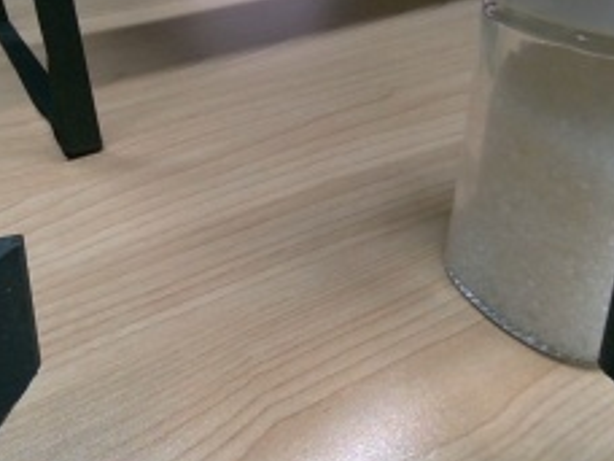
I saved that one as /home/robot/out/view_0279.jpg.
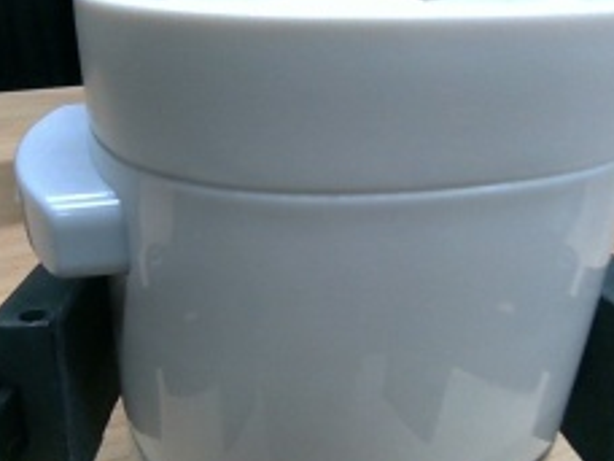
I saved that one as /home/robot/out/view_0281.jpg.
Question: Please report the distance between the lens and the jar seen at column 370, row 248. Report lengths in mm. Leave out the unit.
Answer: 54

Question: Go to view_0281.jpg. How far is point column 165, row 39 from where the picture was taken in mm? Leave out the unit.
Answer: 49

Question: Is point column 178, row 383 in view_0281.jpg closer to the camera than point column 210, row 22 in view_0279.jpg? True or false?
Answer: true

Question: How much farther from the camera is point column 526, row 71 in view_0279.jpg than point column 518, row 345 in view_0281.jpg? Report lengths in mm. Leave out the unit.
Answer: 93

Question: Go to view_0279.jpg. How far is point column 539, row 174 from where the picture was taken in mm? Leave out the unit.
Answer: 166

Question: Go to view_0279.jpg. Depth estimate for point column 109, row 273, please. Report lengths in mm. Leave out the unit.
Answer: 220

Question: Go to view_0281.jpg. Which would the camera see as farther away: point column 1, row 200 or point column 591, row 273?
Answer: point column 1, row 200

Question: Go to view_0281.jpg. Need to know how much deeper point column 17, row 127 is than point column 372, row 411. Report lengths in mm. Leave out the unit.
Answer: 387

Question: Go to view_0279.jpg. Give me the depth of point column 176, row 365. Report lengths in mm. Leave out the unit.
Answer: 187

